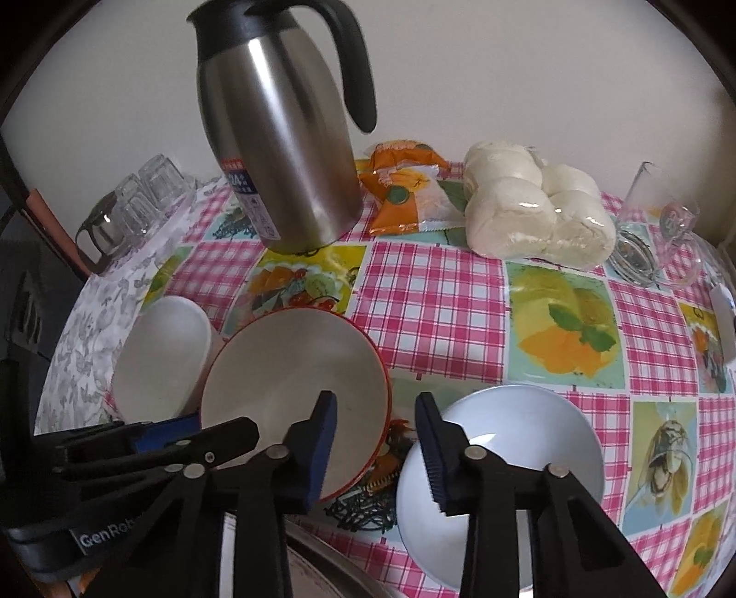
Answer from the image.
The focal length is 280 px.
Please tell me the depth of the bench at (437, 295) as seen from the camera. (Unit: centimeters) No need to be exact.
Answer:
It's 23 centimeters away.
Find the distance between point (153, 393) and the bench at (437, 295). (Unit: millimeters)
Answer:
They're about 265 millimeters apart.
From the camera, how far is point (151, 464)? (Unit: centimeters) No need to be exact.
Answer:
Close to 7 centimeters.
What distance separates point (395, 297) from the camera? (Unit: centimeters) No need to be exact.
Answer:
Roughly 23 centimeters from the viewpoint.
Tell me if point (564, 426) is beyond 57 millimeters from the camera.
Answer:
Yes.
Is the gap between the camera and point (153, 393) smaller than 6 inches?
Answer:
No.
